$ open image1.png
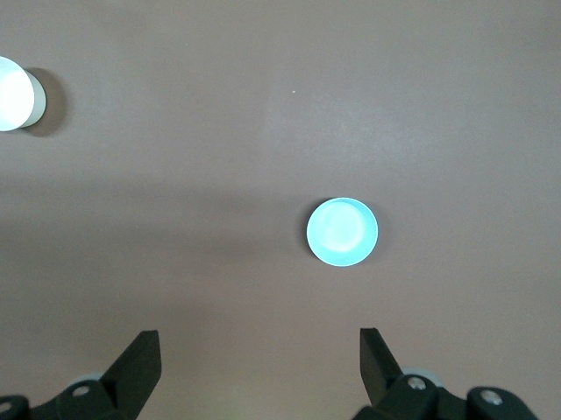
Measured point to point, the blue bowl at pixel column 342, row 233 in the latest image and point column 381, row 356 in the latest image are 49 centimetres apart.
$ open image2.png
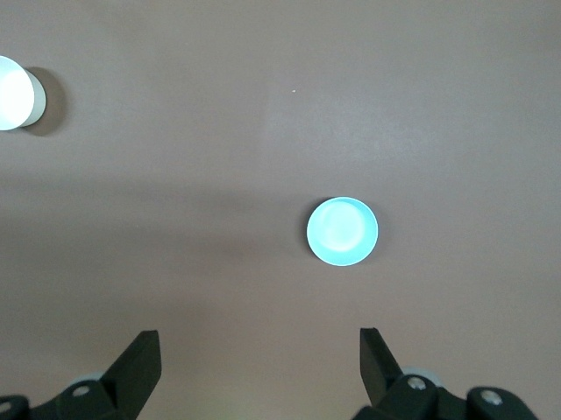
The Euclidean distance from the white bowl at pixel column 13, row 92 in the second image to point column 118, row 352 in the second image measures 51 centimetres.
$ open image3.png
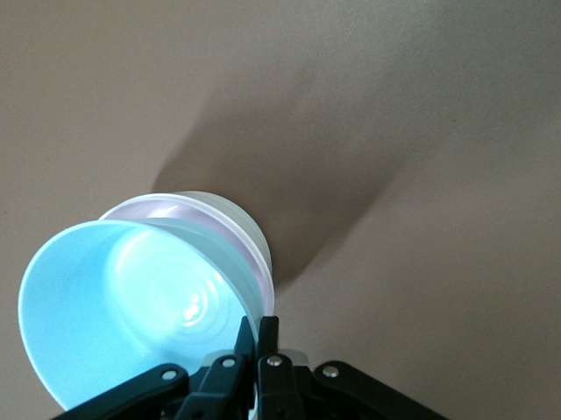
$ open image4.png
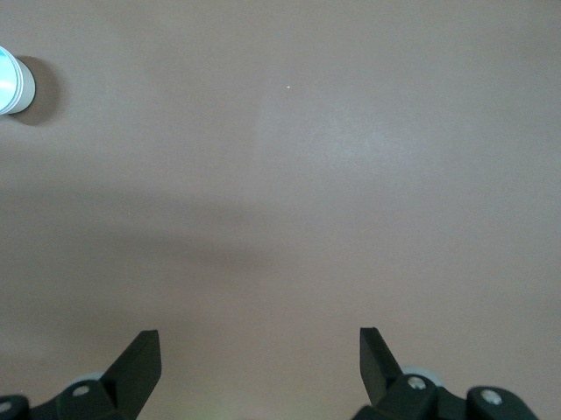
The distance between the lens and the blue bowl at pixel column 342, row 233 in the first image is 60 centimetres.
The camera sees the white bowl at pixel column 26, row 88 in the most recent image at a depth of 59 centimetres.
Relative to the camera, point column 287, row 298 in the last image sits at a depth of 65 centimetres.
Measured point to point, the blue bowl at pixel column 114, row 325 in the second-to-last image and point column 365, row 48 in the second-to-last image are 21 centimetres apart.
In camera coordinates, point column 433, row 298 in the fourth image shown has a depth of 64 centimetres.
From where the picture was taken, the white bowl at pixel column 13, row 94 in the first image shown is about 57 centimetres away.
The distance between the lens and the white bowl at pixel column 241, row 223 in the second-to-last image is 21 centimetres.
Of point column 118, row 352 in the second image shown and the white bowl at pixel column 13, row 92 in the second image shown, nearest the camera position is the white bowl at pixel column 13, row 92 in the second image shown.
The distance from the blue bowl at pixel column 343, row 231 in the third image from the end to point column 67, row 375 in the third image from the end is 63 centimetres.
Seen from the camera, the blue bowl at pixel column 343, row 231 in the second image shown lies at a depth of 60 centimetres.
